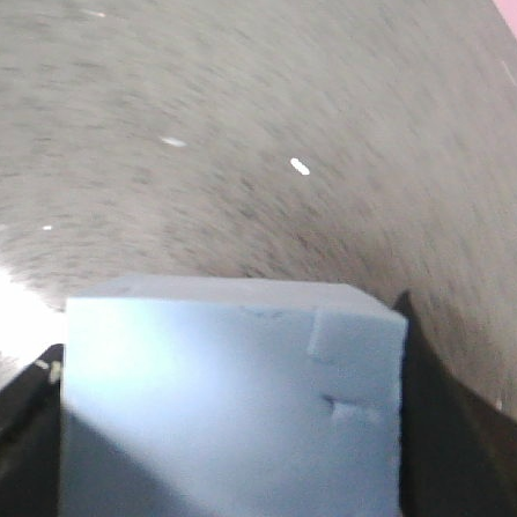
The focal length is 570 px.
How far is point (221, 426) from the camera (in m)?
0.095
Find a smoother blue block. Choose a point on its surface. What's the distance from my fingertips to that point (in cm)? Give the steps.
Where the fingertips would meet: pixel (228, 382), depth ≈ 11.7 cm
Smoother blue block: pixel (236, 398), depth ≈ 9.5 cm
Ahead = object depth − fingertip depth = 9.5 − 11.7 = -2.2 cm
Right of the fingertips ≈ 0.1 cm
Down from the fingertips ≈ -0.3 cm
Total distance = √(ahead² + right² + down²) = √((-2.2)² + 0.1² + (-0.3)²) = 2.2 cm
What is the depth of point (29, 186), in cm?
22.6
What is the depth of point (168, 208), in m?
0.229
